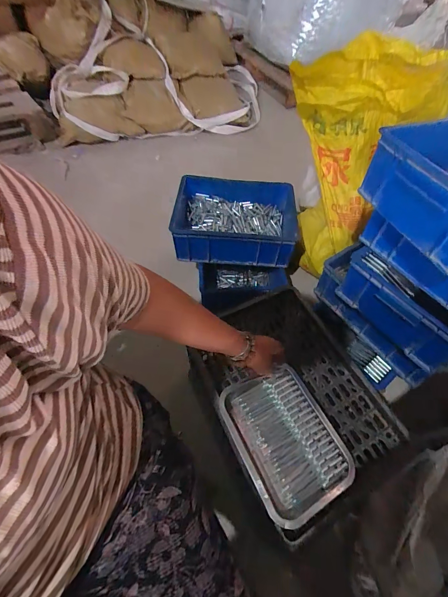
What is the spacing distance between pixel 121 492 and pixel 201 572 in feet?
0.43

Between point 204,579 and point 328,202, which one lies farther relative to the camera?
point 328,202

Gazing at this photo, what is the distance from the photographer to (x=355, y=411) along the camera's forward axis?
64.5 centimetres

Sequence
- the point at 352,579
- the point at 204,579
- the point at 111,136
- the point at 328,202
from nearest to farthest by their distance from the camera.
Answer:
the point at 204,579, the point at 352,579, the point at 328,202, the point at 111,136

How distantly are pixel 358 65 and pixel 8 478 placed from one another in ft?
3.32

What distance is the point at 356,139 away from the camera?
0.77m

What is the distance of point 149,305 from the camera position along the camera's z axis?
42.1 cm

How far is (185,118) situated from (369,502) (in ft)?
6.51

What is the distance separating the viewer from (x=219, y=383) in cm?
69.3

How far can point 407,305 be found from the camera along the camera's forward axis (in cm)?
59.2

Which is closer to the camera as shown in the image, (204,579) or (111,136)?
(204,579)

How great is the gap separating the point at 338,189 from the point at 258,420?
0.70m

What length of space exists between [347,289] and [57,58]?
268.4cm

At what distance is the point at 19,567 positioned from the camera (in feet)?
0.96

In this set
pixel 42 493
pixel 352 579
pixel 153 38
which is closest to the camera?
pixel 42 493

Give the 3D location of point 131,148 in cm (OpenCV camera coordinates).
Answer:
(-55.2, -91.6, 171.7)

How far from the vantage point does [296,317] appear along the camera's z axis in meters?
0.80

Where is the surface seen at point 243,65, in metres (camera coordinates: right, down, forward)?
(0.171, -1.950, 2.258)

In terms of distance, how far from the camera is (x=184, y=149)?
1696 millimetres

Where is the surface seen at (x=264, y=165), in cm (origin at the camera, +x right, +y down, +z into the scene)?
(24.9, -80.3, 165.7)

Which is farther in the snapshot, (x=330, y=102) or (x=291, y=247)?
(x=291, y=247)

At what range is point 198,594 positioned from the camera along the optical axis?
34.9cm

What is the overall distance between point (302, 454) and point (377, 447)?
0.18m
